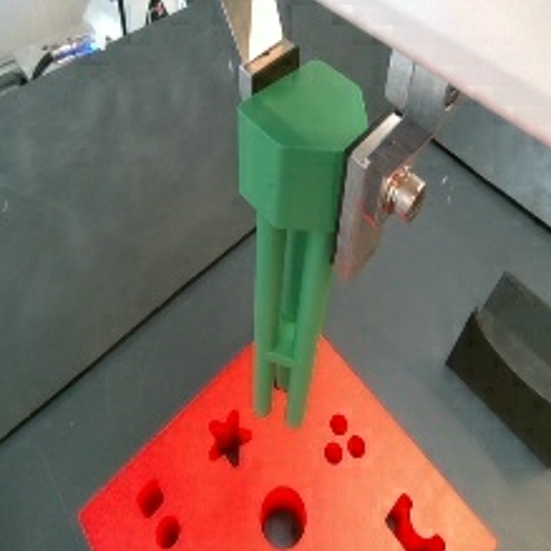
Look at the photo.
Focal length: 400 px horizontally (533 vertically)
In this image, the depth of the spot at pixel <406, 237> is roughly 509 mm.
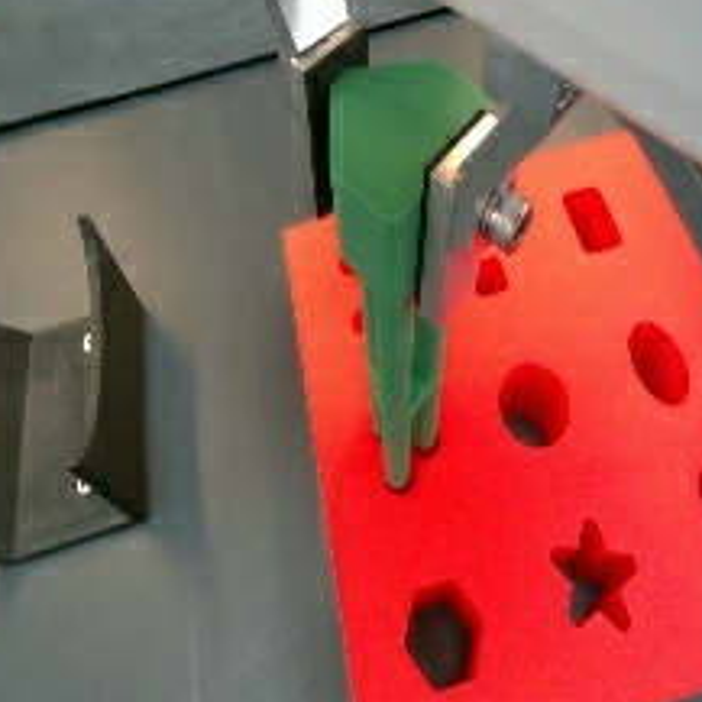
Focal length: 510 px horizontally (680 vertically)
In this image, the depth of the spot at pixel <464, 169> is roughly 109 mm.
